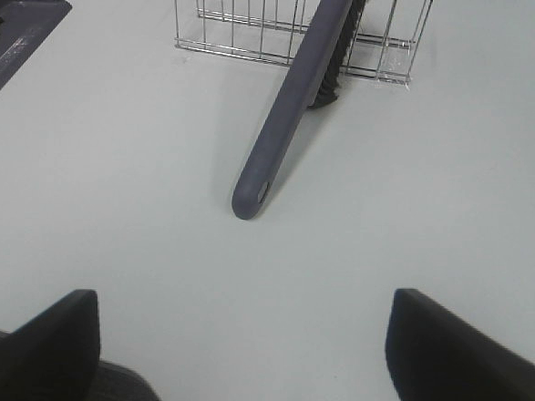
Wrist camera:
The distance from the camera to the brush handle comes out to 17 in.
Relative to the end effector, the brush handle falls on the right.
